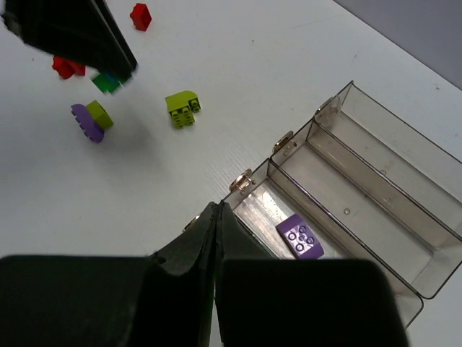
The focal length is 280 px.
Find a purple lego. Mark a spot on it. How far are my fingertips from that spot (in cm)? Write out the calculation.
Where the fingertips would meet: pixel (219, 209), depth ≈ 14.9 cm
Purple lego: pixel (296, 233), depth ≈ 35.6 cm
Ahead = object depth − fingertip depth = 35.6 − 14.9 = 20.7 cm
Right of the fingertips ≈ 8.8 cm
Down from the fingertips ≈ 5.3 cm
Distance = √(ahead² + right² + down²) = √(20.7² + 8.8² + 5.3²) = 23.1 cm
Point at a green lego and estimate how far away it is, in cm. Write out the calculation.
Location: (98, 113)
Opposite edges: (90, 103), (108, 127)
Apparent size = √((108 − 90)² + (127 − 103)²) = 30 px
Actual size ≈ 4.4 cm
Depth = focal length × actual size ÷ apparent size = 280 × 4.4 ÷ 30 = 41.1 cm
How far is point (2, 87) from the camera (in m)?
0.505
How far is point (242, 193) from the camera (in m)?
0.369
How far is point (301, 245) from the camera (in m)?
0.350
